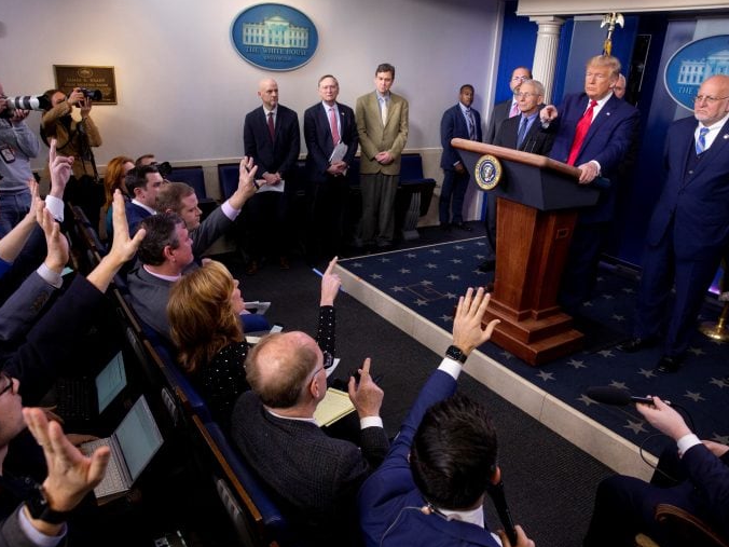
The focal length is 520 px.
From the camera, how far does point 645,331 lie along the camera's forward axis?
338 cm

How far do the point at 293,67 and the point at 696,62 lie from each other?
363cm

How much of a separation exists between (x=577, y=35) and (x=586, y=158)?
214 cm

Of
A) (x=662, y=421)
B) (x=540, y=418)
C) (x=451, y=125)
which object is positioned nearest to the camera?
(x=662, y=421)

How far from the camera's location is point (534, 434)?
2804 millimetres

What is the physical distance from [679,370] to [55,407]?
130 inches

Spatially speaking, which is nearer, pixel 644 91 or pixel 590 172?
pixel 590 172

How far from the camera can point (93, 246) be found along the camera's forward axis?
2.77 m

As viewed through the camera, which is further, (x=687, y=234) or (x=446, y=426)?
(x=687, y=234)

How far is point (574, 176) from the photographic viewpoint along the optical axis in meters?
2.89

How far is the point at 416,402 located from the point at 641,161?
4.32 metres

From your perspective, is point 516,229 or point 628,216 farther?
point 628,216

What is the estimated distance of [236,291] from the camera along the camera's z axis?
203cm

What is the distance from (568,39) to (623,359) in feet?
12.7

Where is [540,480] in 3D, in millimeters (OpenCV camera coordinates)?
(831, 976, 2466)

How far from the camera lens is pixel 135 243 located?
152cm

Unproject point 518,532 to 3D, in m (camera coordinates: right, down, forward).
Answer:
(0.35, 0.59, 1.19)

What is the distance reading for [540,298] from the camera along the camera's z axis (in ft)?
10.5

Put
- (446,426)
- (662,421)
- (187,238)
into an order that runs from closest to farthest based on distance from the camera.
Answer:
1. (446,426)
2. (662,421)
3. (187,238)

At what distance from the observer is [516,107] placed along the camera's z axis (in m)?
4.76

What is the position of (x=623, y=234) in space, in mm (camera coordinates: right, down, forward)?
(2530, -379, 5098)

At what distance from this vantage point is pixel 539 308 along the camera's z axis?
3.23m

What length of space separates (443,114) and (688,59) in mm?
2535
